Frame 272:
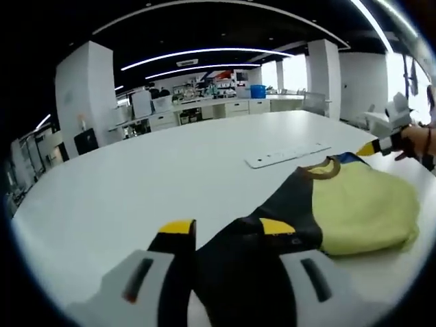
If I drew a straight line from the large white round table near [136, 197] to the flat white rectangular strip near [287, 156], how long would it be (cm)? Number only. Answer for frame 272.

38.4

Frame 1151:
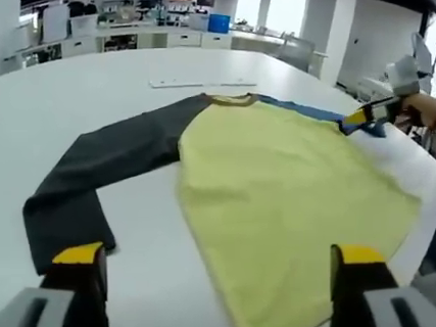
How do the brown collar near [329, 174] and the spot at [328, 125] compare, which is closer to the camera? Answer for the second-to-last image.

brown collar near [329, 174]

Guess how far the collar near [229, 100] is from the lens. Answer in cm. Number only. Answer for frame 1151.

43.8

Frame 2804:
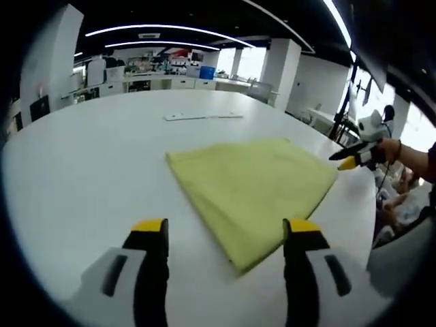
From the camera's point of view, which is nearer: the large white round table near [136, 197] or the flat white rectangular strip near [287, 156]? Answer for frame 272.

large white round table

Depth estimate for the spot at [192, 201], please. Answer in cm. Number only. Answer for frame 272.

25.5

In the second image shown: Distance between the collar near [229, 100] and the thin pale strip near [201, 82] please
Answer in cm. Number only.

14.5

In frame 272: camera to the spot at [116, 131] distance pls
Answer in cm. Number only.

215.8

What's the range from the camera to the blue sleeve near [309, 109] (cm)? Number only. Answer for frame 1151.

50.2

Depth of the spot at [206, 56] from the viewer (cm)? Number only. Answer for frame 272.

483.4

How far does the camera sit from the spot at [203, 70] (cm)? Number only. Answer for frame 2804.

227.0

